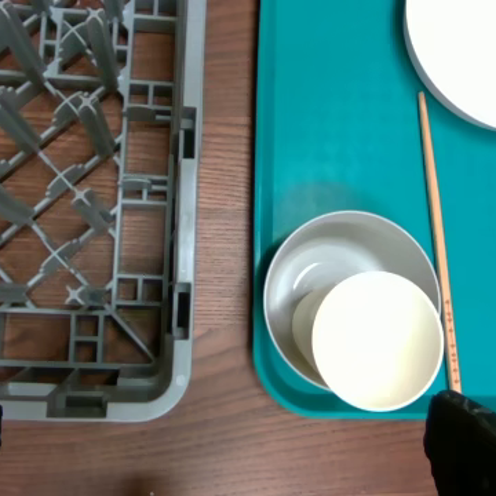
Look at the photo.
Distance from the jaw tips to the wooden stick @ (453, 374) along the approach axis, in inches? 7.5
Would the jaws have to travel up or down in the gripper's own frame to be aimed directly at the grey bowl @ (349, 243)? down
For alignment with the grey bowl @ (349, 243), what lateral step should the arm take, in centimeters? 9.8 to the right
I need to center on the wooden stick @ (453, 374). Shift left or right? right
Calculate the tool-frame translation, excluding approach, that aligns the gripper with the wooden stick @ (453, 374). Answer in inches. 7.1 to the right, 6.3 down
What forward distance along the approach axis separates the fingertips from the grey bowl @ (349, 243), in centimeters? 22.4
